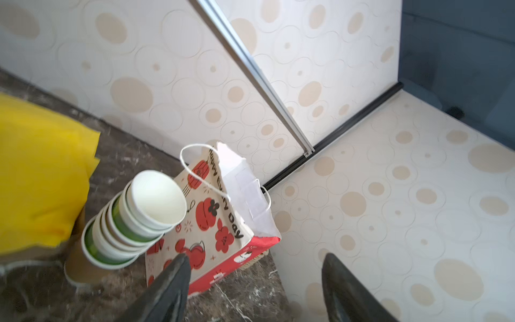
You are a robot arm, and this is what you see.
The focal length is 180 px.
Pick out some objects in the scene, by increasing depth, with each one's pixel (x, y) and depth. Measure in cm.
stacked paper cup: [151, 204], 24.5 cm
red white paper bag: [228, 222], 31.0 cm

